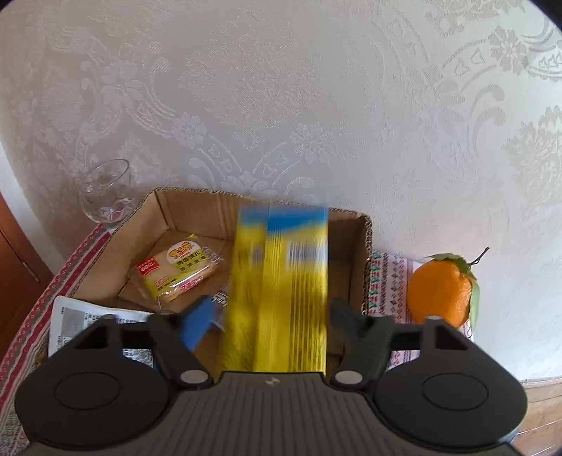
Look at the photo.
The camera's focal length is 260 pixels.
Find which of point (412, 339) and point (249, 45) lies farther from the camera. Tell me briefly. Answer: Point (249, 45) is further.
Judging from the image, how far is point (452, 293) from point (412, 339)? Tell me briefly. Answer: ~18.2 cm
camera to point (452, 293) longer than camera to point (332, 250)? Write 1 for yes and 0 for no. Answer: 0
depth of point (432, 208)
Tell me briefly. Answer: Its depth is about 25.8 cm.
